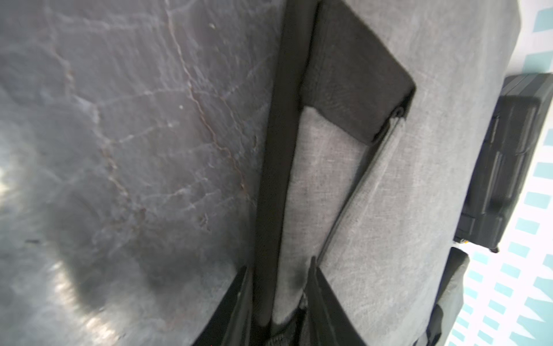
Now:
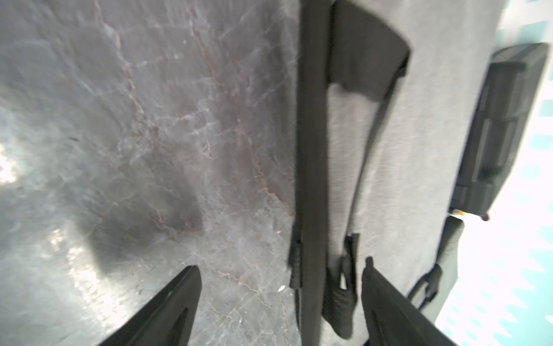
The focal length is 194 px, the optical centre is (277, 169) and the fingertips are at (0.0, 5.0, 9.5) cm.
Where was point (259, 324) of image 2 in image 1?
out of view
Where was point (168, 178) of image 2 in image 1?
[156, 264]
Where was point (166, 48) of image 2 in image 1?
[158, 116]
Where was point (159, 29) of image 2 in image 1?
[150, 95]
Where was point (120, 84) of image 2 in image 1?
[97, 166]
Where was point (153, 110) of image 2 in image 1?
[139, 190]
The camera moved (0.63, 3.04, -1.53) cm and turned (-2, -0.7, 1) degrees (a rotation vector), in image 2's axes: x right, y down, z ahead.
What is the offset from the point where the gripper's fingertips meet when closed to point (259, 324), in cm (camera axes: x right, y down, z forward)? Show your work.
In image 1: out of view, so can't triangulate
Estimated depth ≈ 15.9 cm
Right of the camera ≈ -1.4 cm
Down from the camera ≈ 12.0 cm
Offset = (right, down, depth) − fingertips = (-1.4, 12.0, 15.9) − (0.0, 5.0, 9.5) = (-1.4, 7.0, 6.4) cm
If I closed now, would that point be between the fingertips? no
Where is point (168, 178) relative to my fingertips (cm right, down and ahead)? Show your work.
In image 1: (156, 264)
Lens distortion: small
Corrected for the turn = (156, 264) rotated by (2, 0.7, -1) degrees = (163, 257)
Parallax in y = 257 − 178 = 79 px
Pixels from centre = 257 − 169 = 88 px
Depth = (focal length × move down − pixels from centre × move ahead) / parallax = (194 × 3.04 − 88 × (-1.53)) / 79 = (589.76 − (-134.64)) / 79 = 724.4 / 79 = 9.2 cm
Right of the camera = (x − centre x) × depth / focal length = (168 − 277) × 9.2 / 194 = -5.2 cm
Down from the camera = (y − centre y) × depth / focal length = (178 − 169) × 9.2 / 194 = 0.4 cm
Offset = (right, down, depth) − fingertips = (-5.2, 0.4, 9.2) − (0.0, 5.0, 9.5) = (-5.2, -4.6, -0.3) cm
If I closed now, would that point be between the fingertips? no
